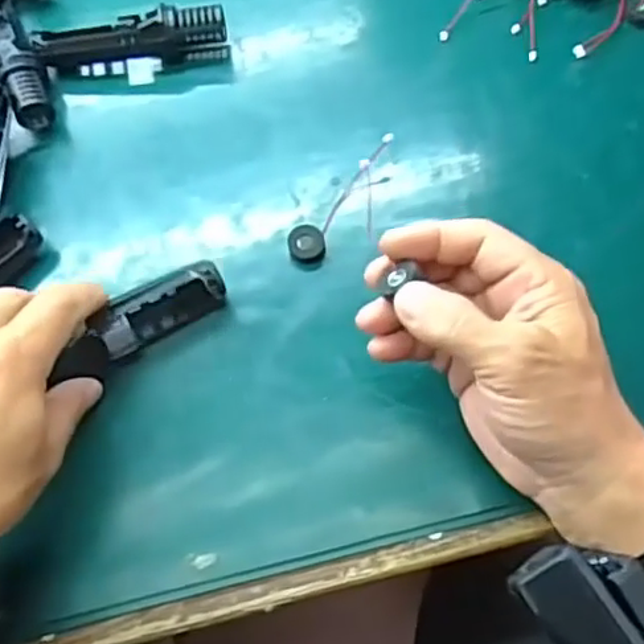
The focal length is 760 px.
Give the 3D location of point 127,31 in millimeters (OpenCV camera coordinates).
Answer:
(-120, -180, 469)

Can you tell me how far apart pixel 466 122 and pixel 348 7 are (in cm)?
11.8

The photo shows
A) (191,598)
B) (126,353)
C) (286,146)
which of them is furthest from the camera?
(286,146)

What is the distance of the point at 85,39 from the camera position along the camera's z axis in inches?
18.60

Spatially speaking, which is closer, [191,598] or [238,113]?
[191,598]

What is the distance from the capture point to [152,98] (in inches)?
19.18

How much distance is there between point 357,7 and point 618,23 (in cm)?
16.9

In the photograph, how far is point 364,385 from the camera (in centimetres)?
40.4

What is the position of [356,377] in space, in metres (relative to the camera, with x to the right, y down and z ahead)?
(0.018, 0.030, 0.406)

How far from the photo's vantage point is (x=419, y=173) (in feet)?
1.478

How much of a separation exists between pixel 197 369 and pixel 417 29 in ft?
0.863

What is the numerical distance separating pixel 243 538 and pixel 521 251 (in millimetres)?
189

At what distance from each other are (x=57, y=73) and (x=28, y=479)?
293 millimetres

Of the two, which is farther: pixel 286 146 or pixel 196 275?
pixel 286 146

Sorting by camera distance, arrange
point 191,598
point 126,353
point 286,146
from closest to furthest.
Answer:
point 191,598 → point 126,353 → point 286,146

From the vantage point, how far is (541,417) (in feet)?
1.017

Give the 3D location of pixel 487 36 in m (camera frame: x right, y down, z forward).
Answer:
(0.106, -0.183, 0.484)

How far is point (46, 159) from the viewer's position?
0.477 meters

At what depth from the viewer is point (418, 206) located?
0.444 metres

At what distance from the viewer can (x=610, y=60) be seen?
18.66 inches

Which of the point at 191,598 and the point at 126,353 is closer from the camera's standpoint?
the point at 191,598

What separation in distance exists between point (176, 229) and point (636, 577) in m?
0.296

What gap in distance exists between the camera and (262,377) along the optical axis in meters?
0.400
